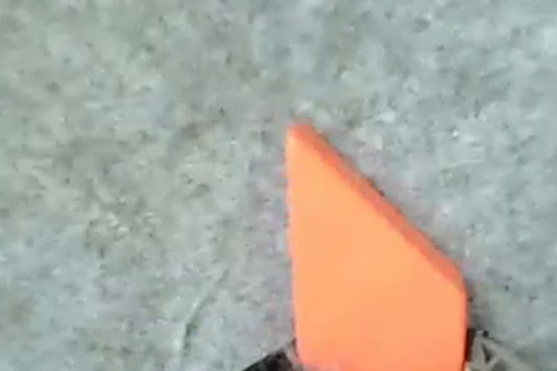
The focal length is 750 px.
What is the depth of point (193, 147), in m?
0.105
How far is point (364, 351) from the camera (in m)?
0.111
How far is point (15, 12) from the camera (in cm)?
10.0
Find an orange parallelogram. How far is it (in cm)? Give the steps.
Pixel: (379, 300)
Opposite edges: (297, 342), (464, 332)
Span in the image = sqrt((464 - 297)^2 + (342 - 332)^2) = 167 px
Actual span ≈ 2.5 cm
Depth = focal length * actual span / span in the image = 750 * 2.5 / 167 = 11.2 cm
